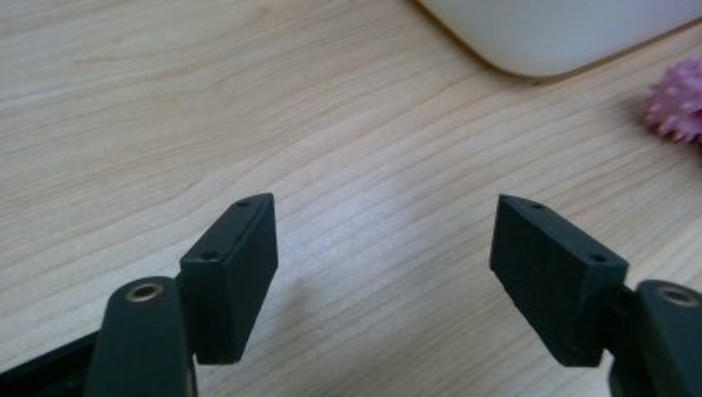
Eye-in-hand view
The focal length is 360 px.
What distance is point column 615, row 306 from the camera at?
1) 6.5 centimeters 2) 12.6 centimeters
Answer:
1
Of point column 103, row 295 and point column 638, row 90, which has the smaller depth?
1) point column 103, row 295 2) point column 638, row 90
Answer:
1
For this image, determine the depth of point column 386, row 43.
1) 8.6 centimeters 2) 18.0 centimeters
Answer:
2
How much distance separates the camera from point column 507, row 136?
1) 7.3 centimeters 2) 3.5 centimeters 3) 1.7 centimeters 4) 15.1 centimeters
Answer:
4
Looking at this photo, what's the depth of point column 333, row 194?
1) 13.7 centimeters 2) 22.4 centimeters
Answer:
1
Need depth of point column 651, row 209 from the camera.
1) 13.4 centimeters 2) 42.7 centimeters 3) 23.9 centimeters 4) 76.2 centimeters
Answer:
1
